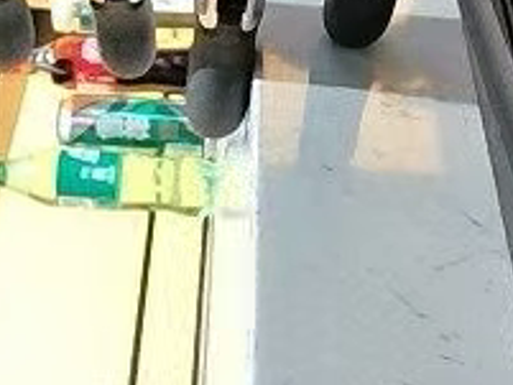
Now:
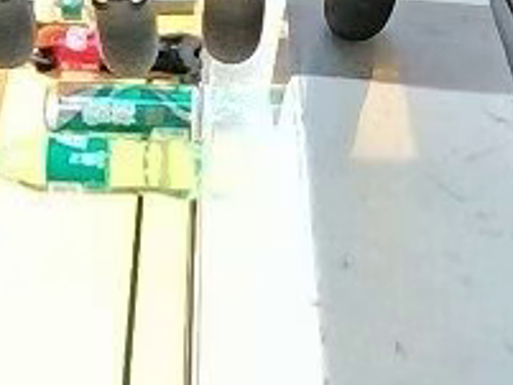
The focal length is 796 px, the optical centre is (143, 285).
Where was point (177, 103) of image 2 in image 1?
[190, 118]
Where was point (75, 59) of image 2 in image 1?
[90, 71]
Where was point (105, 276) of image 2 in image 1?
[113, 292]
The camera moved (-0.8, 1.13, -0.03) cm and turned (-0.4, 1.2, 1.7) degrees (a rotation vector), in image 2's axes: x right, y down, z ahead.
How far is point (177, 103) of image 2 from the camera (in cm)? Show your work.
In image 1: (190, 118)
Lens distortion: small
With the camera's turn undone = (190, 118) rotated by (0.4, -1.2, -1.7) degrees = (168, 111)
Shift in x = 168 - 177 = -9 px, too small to triangulate
Estimated depth ≈ 69.8 cm
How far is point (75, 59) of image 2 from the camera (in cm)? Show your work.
In image 1: (90, 71)
Lens distortion: small
With the camera's turn undone = (90, 71) rotated by (0.4, -1.2, -1.7) degrees = (67, 67)
Shift in x = 67 - 75 = -8 px, too small to triangulate
Estimated depth ≈ 74.5 cm
